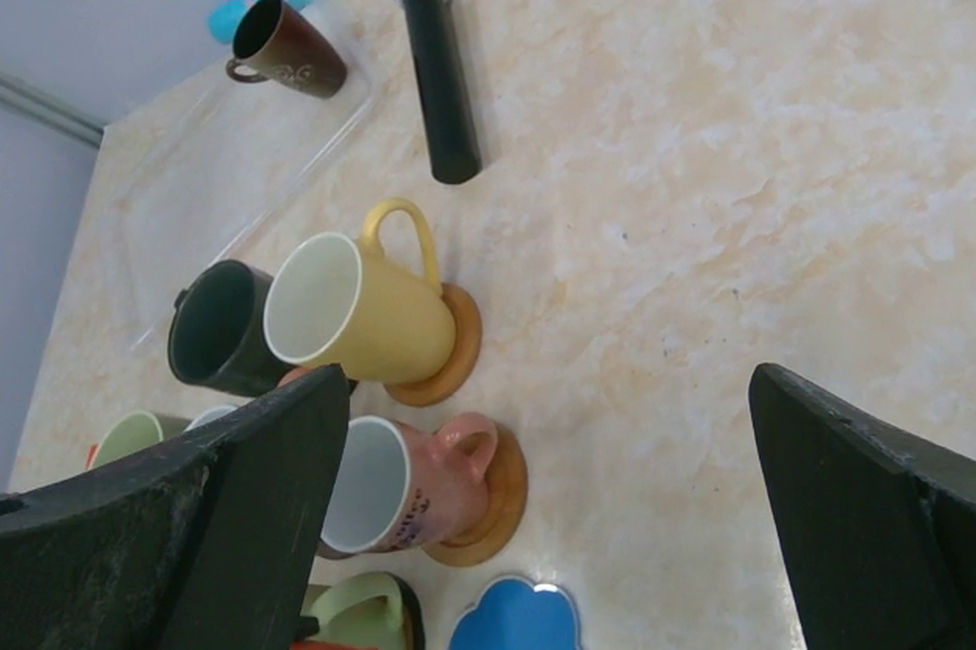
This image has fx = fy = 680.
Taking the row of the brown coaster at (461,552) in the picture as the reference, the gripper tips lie above it.
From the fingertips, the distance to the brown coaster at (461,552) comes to 297 millimetres.
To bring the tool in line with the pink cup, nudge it left.
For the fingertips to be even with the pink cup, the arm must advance 61 millimetres.
